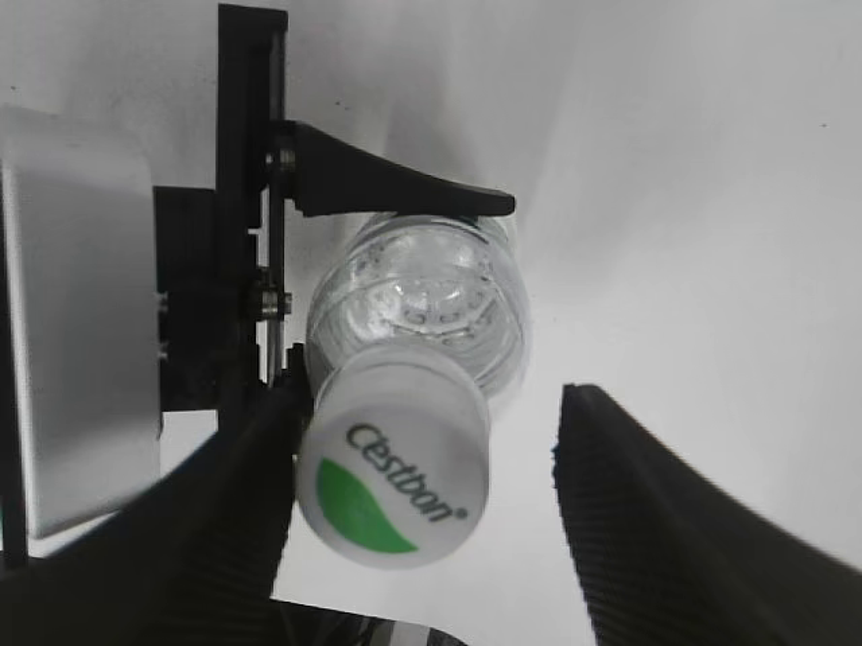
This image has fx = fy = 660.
Q1. Figure out the distance from the fingertips to the white cap at pixel (393, 454). (Unit: inches) Reply in plain English.
A1. 0.7 inches, roughly.

Q2. How far sideways must you move the gripper to be aligned with the bottle at pixel (399, 483) (inches)? Reply in plain English.
A2. 0.2 inches to the left, more or less.

